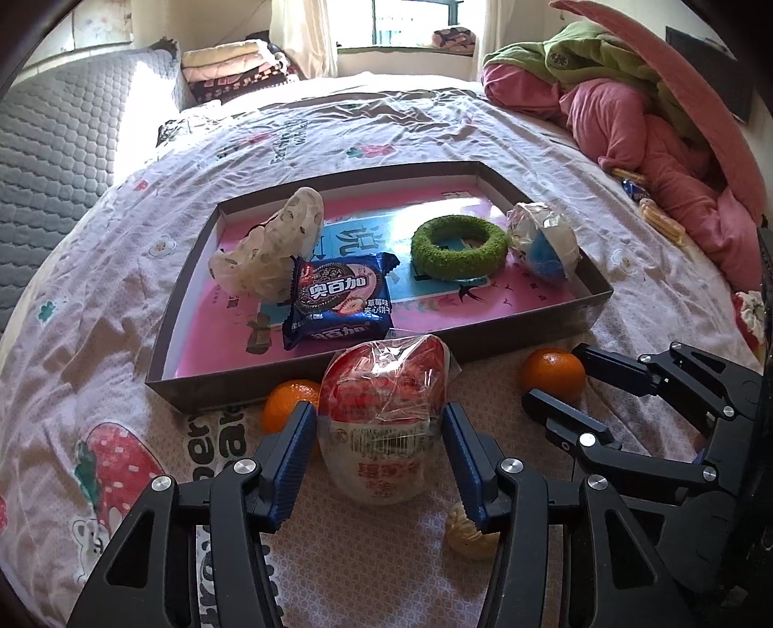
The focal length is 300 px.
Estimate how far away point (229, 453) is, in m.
0.137
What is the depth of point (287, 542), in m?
0.118
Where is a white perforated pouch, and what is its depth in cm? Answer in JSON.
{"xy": [271, 242], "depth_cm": 18.1}
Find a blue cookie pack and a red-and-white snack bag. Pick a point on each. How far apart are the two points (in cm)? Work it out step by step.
Blue cookie pack: at (343, 295), depth ~ 17.2 cm
Red-and-white snack bag: at (382, 425), depth ~ 10.1 cm
Difference in the image plane ~ 5.8 cm
Depth difference = 17.2 - 10.1 = 7.1 cm
Total distance = sqrt(difference in the image plane**2 + depth difference**2) = sqrt(5.8**2 + 7.1**2) = 9.2 cm
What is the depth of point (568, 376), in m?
0.136
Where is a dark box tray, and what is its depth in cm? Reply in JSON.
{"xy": [594, 309], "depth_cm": 16.2}
